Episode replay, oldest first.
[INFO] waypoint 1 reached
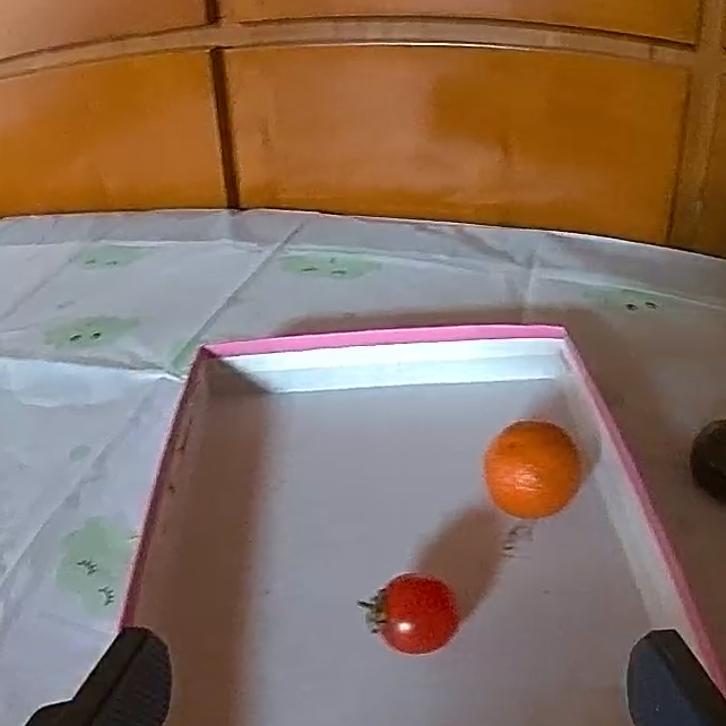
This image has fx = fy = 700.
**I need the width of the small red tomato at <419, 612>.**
2.8 centimeters

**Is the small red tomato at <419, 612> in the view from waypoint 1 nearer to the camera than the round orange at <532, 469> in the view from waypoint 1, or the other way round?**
the small red tomato

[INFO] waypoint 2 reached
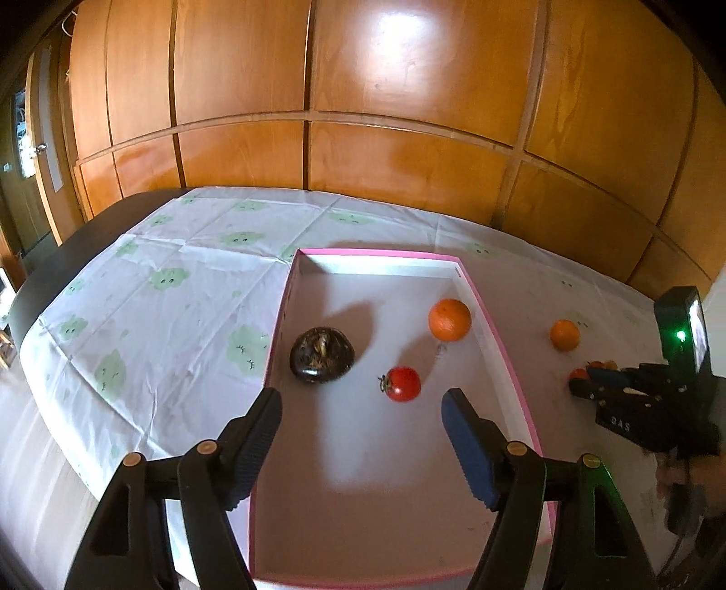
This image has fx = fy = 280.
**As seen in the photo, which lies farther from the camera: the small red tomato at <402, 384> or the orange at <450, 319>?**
the orange

